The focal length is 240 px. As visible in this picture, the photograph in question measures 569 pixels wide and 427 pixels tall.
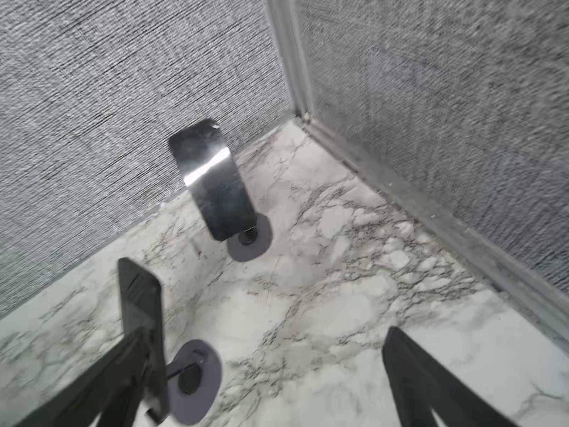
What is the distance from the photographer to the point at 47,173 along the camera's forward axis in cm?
37.6

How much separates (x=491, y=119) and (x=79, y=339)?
25.68 inches

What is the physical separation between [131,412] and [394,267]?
0.999 ft

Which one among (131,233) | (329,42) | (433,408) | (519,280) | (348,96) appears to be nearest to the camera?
(433,408)

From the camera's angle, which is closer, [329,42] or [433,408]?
[433,408]

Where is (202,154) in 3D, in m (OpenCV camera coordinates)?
(-0.109, -0.072, 0.308)

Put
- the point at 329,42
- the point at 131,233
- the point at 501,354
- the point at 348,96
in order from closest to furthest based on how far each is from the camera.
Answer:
the point at 501,354 → the point at 329,42 → the point at 348,96 → the point at 131,233

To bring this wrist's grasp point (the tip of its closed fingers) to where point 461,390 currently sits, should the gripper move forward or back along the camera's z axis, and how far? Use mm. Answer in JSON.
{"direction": "back", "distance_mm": 30}

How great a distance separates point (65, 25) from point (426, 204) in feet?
1.888

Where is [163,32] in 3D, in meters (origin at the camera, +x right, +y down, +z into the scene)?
(-0.186, -0.258, 0.347)

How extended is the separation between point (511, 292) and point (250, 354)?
305 millimetres

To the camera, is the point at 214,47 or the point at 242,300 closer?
the point at 242,300

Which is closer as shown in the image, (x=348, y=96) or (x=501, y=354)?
(x=501, y=354)

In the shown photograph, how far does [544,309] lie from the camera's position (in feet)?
0.882

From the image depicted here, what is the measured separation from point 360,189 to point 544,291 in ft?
0.753

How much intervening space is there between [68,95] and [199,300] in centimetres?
35.0

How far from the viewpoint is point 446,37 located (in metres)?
0.246

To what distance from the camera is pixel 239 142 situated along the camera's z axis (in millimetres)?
528

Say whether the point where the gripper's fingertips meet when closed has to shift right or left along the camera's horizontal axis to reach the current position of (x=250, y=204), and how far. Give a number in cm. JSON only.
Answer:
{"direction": "left", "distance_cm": 4.3}

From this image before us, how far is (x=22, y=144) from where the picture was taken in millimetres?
338

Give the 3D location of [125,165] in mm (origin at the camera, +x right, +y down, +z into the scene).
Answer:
(-300, -84, 427)

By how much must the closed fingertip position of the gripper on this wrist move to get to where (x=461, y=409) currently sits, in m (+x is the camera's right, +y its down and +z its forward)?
(0.049, -0.004, -0.034)

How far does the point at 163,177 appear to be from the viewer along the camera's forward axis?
478 millimetres

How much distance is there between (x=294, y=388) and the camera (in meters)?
0.277

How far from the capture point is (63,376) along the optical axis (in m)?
0.366

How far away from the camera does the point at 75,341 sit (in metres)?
0.395

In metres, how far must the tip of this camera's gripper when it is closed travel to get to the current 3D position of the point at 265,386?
0.236
